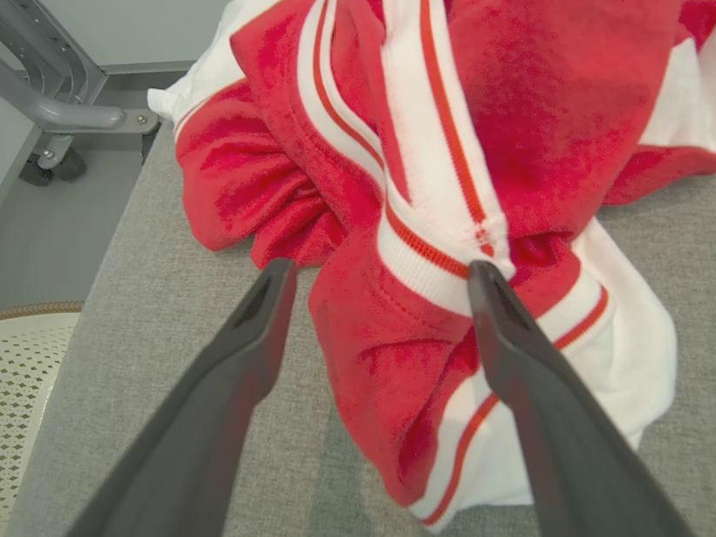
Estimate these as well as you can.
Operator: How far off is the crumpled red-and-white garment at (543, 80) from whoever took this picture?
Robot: 4.2 inches.
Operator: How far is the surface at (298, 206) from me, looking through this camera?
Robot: 6.8 inches.
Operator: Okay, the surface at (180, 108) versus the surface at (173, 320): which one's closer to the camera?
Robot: The surface at (173, 320).
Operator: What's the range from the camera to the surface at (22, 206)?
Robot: 28.0 inches.
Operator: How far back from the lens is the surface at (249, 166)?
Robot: 6.7 inches.
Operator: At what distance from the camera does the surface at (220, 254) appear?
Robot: 8.0 inches.
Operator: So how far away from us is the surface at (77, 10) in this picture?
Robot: 25.0 inches.
